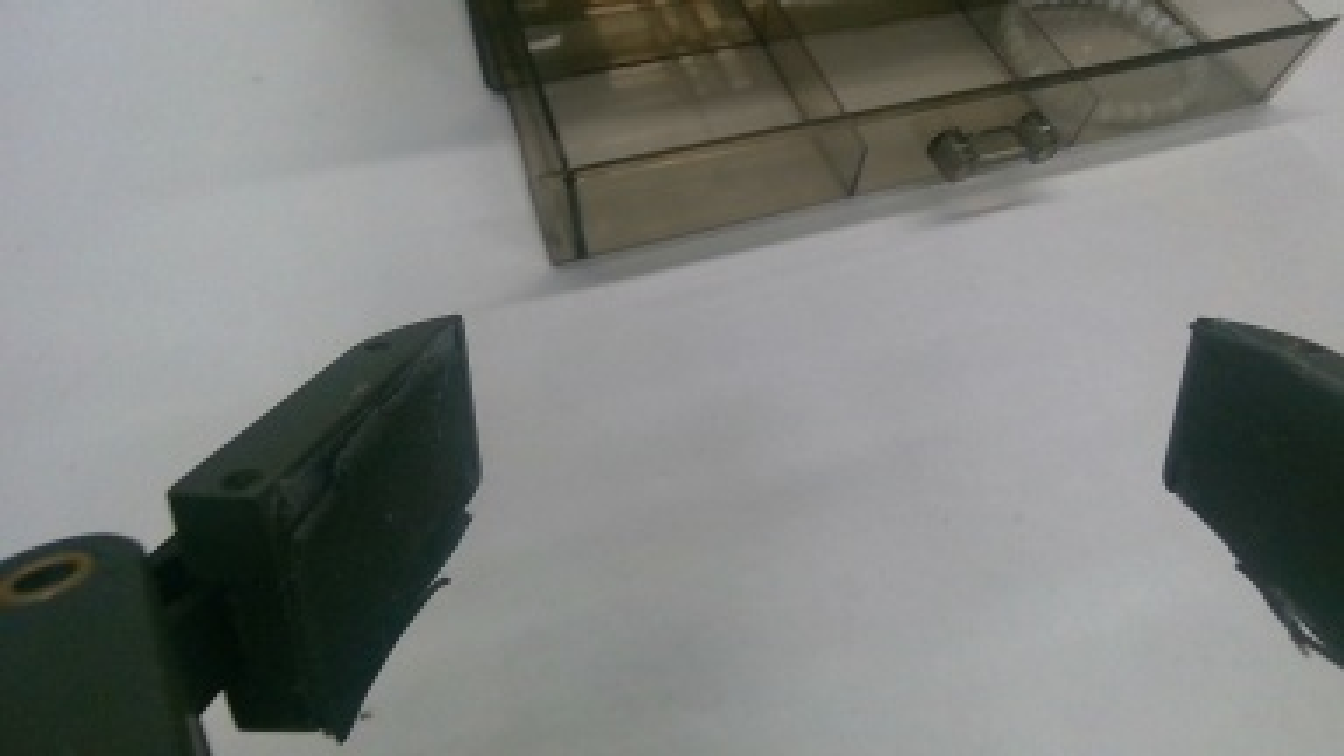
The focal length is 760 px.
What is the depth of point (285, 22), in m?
0.228
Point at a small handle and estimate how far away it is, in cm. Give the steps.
Location: (967, 152)
Endpoints: (931, 160), (1057, 133)
Size in pixels = √((1057 - 931)² + (160 - 133)²) = 129 px
Actual size ≈ 3.4 cm
Distance = focal length · actual size / size in pixels = 760 · 3.4 / 129 = 20.0 cm
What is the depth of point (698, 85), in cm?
22.2
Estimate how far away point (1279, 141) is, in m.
0.230
